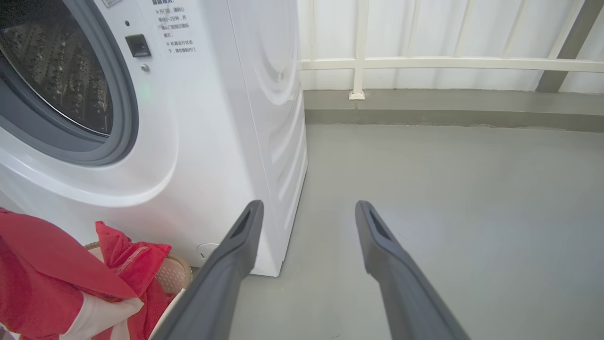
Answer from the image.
- pixel <58, 134> distance from lens: 374 millimetres
- extra camera distance pixel <61, 132> compared to pixel <243, 246>: 309 millimetres
- depth to pixel <442, 31>: 829 millimetres
- pixel <139, 213> depth from viewpoint: 394 millimetres
- pixel <354, 154> → pixel <243, 246> length: 758 millimetres
- pixel <354, 154> z-depth: 799 millimetres
- camera-to-pixel <139, 275> distance: 374 millimetres
